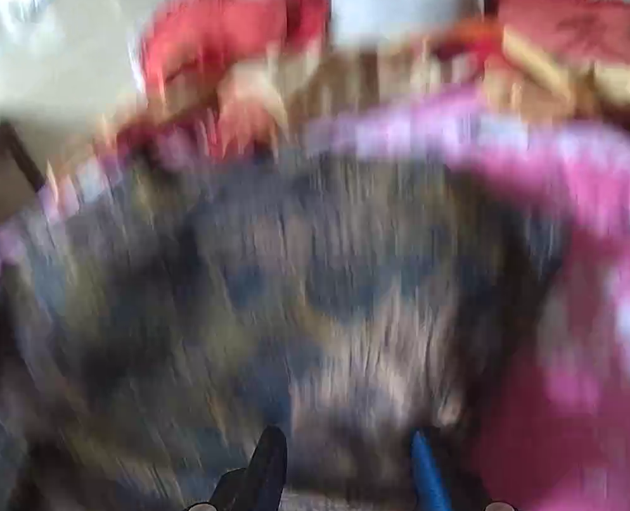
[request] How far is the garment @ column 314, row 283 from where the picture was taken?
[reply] About 0.162 meters
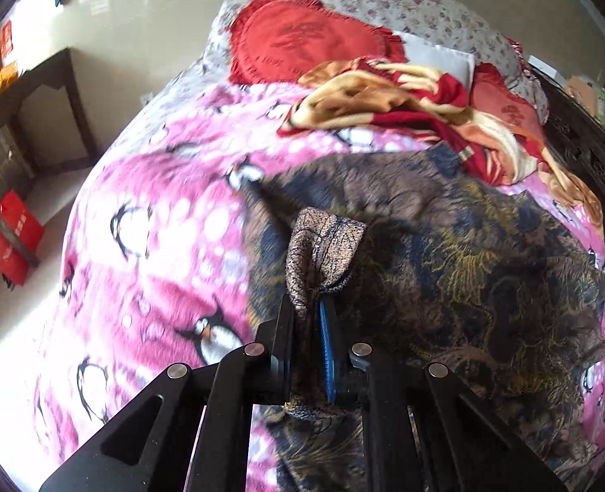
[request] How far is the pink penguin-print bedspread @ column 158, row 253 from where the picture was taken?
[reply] About 0.176 meters
